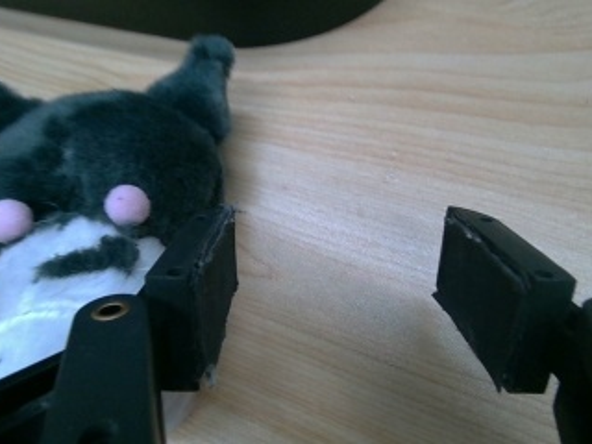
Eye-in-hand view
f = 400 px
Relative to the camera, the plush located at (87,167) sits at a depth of 0.10 m.
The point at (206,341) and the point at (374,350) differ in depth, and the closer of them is the point at (206,341).
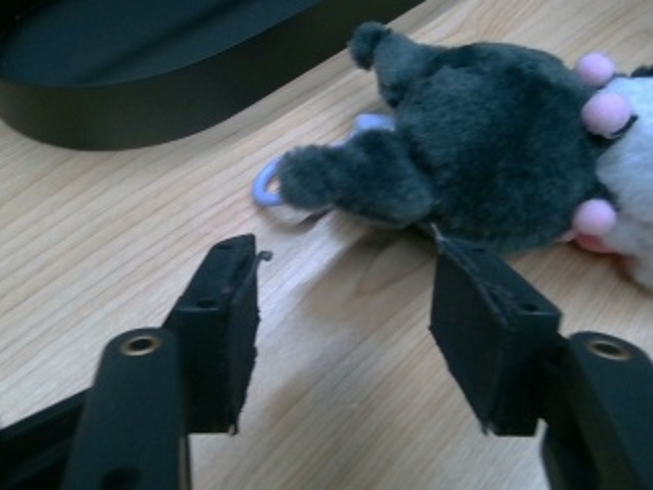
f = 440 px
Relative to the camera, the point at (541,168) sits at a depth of 0.11 m.
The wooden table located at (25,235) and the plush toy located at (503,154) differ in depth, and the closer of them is the plush toy.
